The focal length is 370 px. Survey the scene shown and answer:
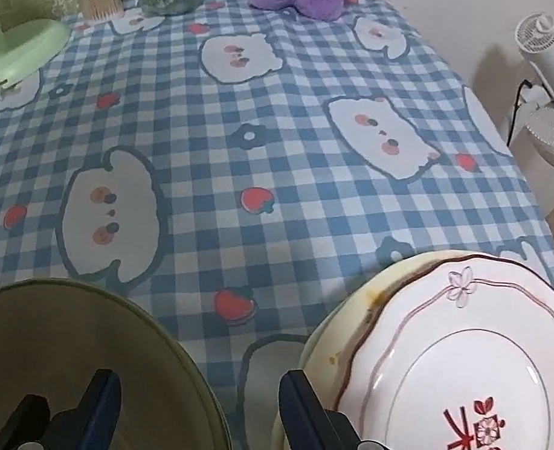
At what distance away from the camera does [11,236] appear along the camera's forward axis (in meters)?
0.22

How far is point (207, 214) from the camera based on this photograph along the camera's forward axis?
9.57 inches

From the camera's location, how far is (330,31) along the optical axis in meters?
0.39

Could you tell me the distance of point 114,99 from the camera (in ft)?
1.02

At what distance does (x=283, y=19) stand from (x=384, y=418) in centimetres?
41.5

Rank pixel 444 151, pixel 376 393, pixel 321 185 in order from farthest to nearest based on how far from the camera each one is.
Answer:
pixel 444 151
pixel 321 185
pixel 376 393

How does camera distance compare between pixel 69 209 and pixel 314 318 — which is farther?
pixel 69 209

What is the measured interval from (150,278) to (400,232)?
0.549 ft

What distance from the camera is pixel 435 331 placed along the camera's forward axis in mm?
171

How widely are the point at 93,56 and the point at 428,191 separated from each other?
1.218ft

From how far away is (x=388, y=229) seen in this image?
0.25 m

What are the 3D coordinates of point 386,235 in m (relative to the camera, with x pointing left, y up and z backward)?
(-0.075, -0.005, -0.245)

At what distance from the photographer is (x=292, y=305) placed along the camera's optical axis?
21.2 cm

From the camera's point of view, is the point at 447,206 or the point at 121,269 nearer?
the point at 121,269

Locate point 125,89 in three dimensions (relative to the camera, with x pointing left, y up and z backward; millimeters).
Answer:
(137, 135, -319)

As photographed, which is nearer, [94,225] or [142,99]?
[94,225]

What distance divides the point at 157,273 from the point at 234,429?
10.4 centimetres

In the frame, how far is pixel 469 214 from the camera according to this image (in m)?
0.26

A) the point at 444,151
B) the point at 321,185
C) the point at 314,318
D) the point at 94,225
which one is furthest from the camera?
the point at 444,151

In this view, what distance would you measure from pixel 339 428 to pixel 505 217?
0.26 meters

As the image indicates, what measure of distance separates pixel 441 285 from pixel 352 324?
5.0 centimetres

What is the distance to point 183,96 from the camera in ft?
1.02

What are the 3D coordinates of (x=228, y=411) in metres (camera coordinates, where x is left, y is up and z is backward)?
(0.023, -0.097, -0.176)
